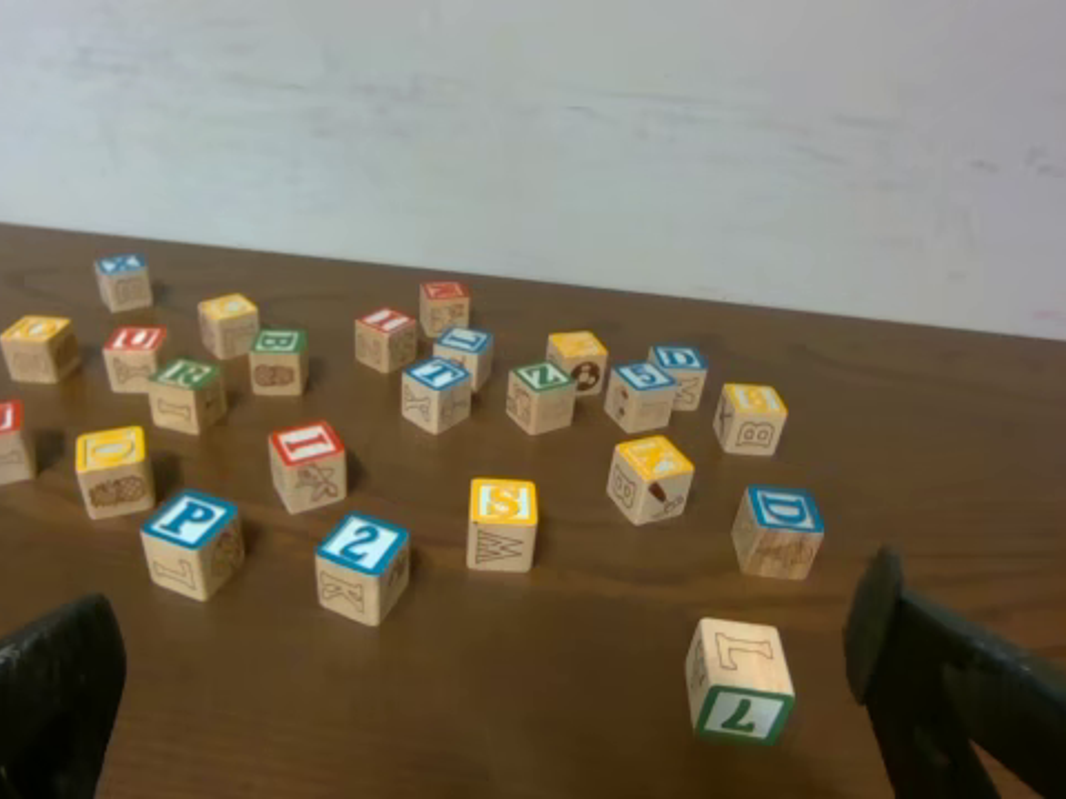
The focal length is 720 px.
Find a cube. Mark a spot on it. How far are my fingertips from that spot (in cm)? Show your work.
Where the fingertips would meet: pixel (478, 661), depth ≈ 9.5 cm
Cube: pixel (360, 558), depth ≈ 29.0 cm
Forward = object depth - fingertip depth = 29.0 - 9.5 = 19.5 cm
Right of the fingertips ≈ -4.8 cm
Down from the fingertips ≈ 3.0 cm
Straight-line distance = √(forward² + right² + down²) = √(19.5² + (-4.8)² + 3.0²) = 20.3 cm
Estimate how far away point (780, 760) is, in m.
0.261
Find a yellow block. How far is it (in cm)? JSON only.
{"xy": [109, 447], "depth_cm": 34.0}
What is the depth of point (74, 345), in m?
0.446
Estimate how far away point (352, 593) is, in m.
0.293
